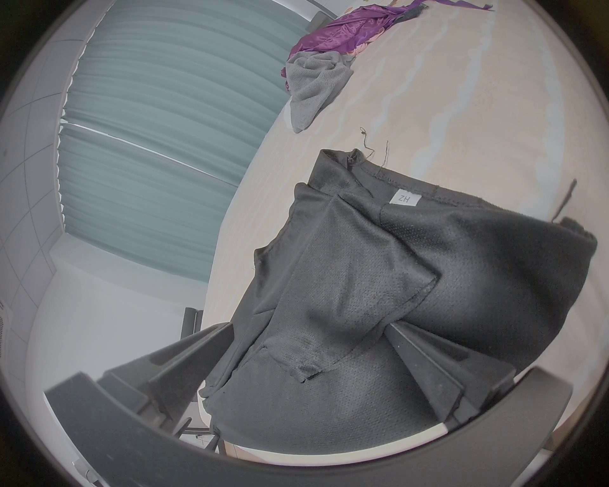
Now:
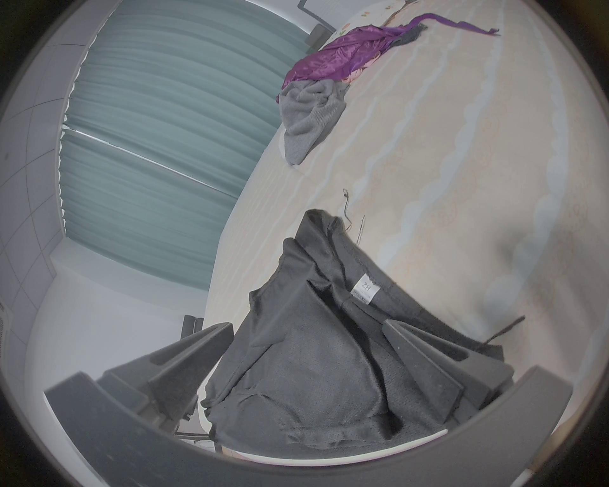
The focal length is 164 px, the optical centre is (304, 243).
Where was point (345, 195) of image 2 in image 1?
[363, 132]
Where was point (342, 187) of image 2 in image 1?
[358, 127]
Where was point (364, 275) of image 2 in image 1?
[399, 190]
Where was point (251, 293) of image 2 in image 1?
[257, 251]
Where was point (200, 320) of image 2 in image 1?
[200, 312]
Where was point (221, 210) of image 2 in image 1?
[222, 199]
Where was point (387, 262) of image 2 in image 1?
[424, 171]
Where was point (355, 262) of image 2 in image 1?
[383, 184]
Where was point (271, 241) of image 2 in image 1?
[277, 204]
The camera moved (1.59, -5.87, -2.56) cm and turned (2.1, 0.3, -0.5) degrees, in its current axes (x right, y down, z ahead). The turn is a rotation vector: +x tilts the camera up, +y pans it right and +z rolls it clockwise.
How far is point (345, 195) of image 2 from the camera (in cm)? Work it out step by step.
In image 1: (363, 132)
Lens distortion: too large to triangulate
Depth ≈ 18.2 cm
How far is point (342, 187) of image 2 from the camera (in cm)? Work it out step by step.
In image 1: (358, 127)
Lens distortion: too large to triangulate
Depth ≈ 19.2 cm
